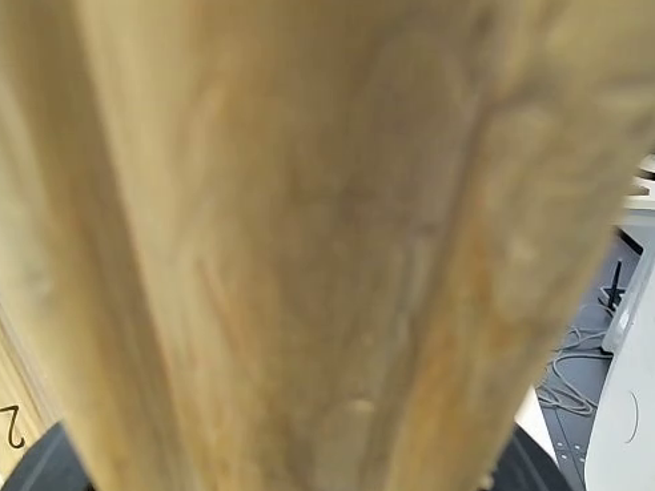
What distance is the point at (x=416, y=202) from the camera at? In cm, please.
approx. 4 centimeters
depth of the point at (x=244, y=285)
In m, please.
approx. 0.04 meters
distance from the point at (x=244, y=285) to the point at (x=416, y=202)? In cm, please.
approx. 2 centimeters
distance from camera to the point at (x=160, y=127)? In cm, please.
approx. 4 centimeters
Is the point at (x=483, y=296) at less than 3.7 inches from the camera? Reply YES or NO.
YES
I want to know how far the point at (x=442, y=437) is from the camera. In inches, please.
approx. 2 inches
